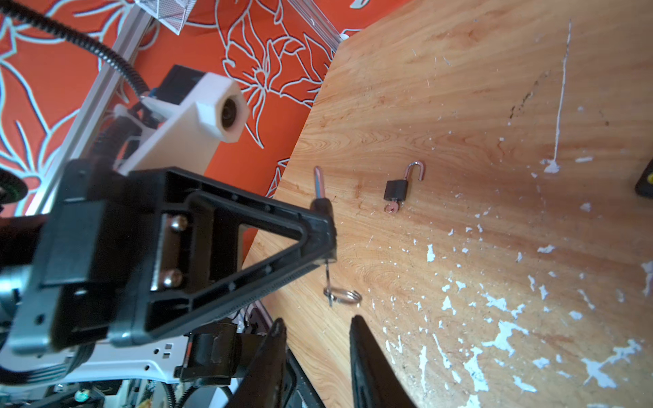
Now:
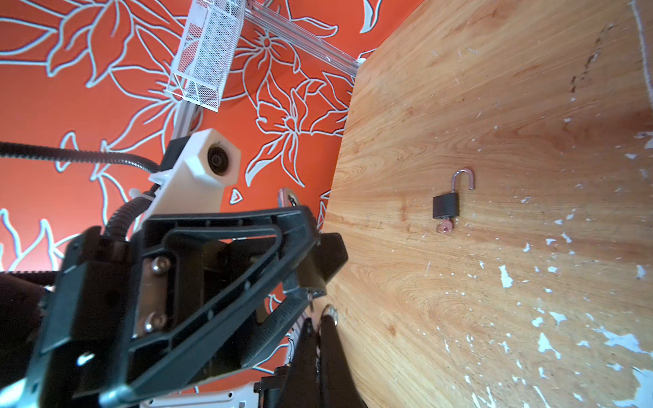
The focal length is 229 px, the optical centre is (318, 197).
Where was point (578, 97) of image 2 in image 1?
[513, 123]
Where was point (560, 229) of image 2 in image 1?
[477, 221]
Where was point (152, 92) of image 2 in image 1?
out of view
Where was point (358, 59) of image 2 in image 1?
[341, 34]
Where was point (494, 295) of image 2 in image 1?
[418, 266]
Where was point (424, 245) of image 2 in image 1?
[371, 222]
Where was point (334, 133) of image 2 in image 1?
[303, 102]
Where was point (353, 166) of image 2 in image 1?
[317, 139]
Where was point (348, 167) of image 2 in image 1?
[312, 139]
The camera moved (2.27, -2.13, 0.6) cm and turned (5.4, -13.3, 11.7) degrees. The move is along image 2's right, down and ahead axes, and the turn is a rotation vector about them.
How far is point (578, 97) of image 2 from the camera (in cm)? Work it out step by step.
In image 1: (513, 123)
Lens distortion: small
With the camera's turn undone = (513, 123) rotated by (-5.4, 13.3, -11.7) degrees = (594, 78)
Parallax in y = 78 − 97 = -19 px
Pixels from centre = 78 − 197 = -119 px
Depth = (focal length × move down − pixels from centre × move ahead) ÷ parallax = (229 × (-2.13) − (-119) × 0.6) ÷ (-19) = (-487.77 − (-71.4)) ÷ (-19) = -416.37 ÷ (-19) = 21.9 cm
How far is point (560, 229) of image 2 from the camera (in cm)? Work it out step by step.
In image 1: (477, 221)
Lens distortion: small
With the camera's turn undone = (477, 221) rotated by (-5.4, 13.3, -11.7) degrees = (579, 204)
Parallax in y = 204 − 229 = -25 px
Pixels from centre = 204 − 197 = 7 px
Depth = (focal length × move down − pixels from centre × move ahead) ÷ parallax = (229 × (-2.13) − 7 × 0.6) ÷ (-25) = (-487.77 − 4.2) ÷ (-25) = -491.97 ÷ (-25) = 19.7 cm
